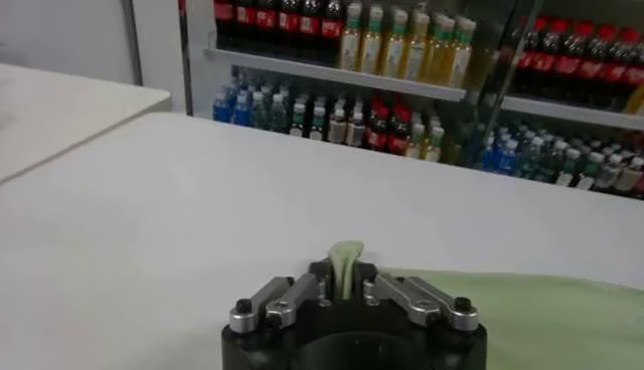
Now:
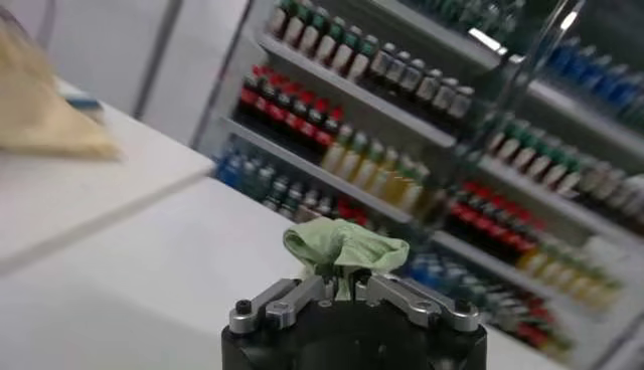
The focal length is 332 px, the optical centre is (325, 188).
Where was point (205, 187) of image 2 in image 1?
[144, 126]
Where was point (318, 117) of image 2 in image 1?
[315, 4]
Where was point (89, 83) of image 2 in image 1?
[81, 71]
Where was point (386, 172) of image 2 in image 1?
[420, 44]
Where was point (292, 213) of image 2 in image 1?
[321, 134]
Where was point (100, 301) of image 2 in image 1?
out of view
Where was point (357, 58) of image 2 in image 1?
out of view
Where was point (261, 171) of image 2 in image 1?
[274, 97]
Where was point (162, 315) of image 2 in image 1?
out of view
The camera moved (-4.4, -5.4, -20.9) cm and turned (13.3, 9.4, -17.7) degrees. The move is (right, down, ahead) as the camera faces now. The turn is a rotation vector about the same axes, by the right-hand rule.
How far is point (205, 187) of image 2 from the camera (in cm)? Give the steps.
Match in image 1: (144, 126)
Lens distortion: small
Without the rotation = (144, 126) rotated by (-13.3, -9.4, 17.7) degrees = (94, 136)
Parallax in x = 94 - 205 = -111 px
Pixels from centre = 94 - 325 = -231 px
Depth = (focal length * move right - pixels from centre * move ahead) / parallax = (332 * (-4.4) - (-231) * (-20.9)) / (-111) = (-1460.8 - 4827.9) / (-111) = -6288.7 / (-111) = 56.7 cm
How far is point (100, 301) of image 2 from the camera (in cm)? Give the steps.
Match in image 1: out of view, so can't triangulate
Depth: about 27.6 cm
